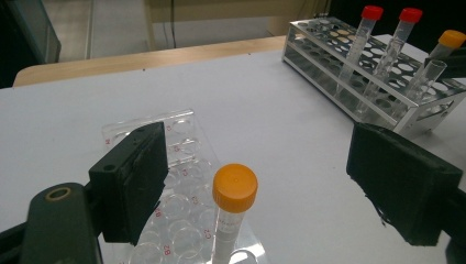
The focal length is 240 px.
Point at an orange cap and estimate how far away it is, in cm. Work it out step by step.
Location: (235, 179)
Opposite edges: (228, 211), (240, 164)
Size in pixels = √((240 - 228)² + (211 - 164)²) = 49 px
Real size ≈ 2.2 cm
Depth = focal length × real size / size in pixels = 240 × 2.2 / 49 = 10.8 cm
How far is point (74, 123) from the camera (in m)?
0.297
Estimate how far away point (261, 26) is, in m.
2.390
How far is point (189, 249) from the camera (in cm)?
13.6
